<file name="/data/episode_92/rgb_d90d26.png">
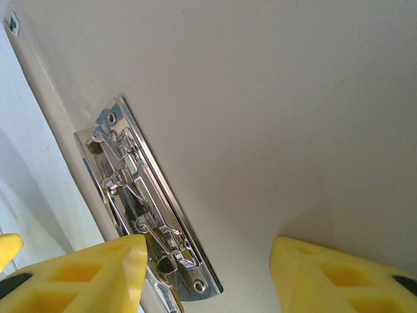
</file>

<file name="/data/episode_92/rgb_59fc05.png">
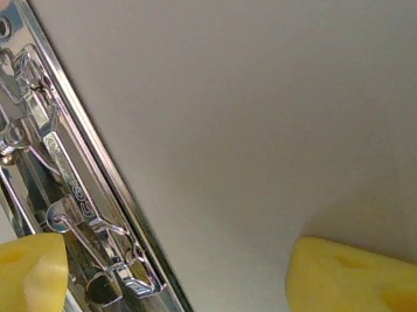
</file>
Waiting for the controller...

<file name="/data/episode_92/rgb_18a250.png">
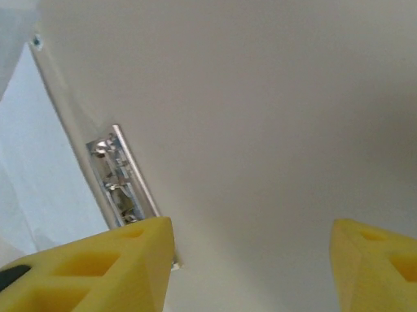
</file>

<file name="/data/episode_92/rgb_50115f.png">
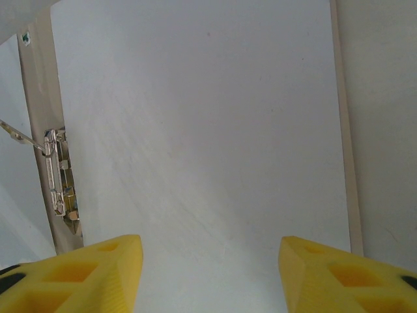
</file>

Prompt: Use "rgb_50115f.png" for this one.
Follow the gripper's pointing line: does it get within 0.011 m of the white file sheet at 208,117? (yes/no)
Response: No

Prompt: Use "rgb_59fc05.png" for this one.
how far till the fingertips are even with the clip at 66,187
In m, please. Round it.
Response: 0.03 m

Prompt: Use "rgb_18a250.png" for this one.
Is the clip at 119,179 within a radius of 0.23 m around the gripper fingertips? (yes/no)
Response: Yes

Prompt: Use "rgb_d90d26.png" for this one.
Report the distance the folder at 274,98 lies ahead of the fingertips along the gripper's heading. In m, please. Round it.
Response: 0.01 m

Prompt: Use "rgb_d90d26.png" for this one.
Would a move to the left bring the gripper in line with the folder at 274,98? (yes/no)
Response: No

